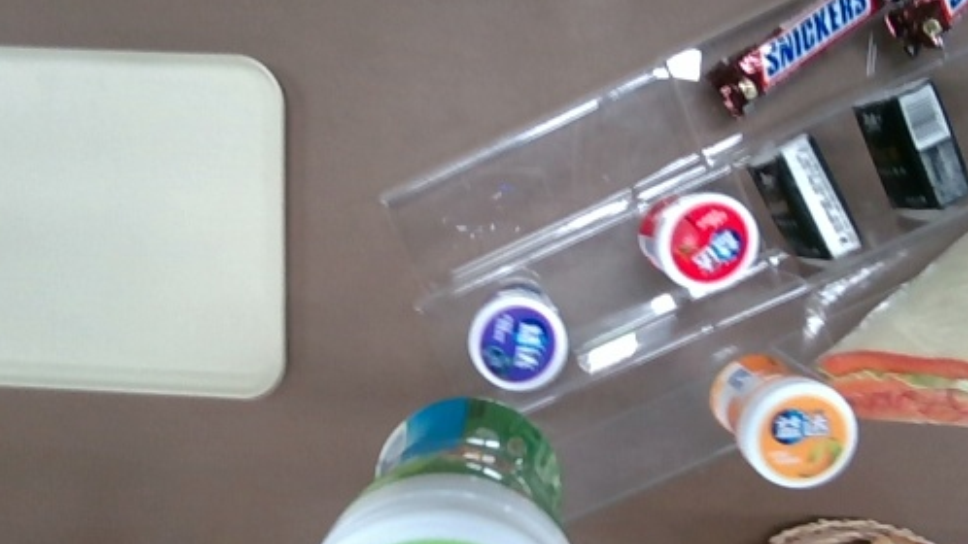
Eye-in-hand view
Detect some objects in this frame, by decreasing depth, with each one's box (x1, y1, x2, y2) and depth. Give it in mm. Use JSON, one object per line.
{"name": "small black box", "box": [748, 134, 861, 258], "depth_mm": 437}
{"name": "small white round container", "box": [467, 282, 570, 392], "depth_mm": 426}
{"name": "small white round container", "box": [640, 192, 762, 297], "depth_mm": 416}
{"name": "small white round container", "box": [711, 356, 857, 490], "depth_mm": 367}

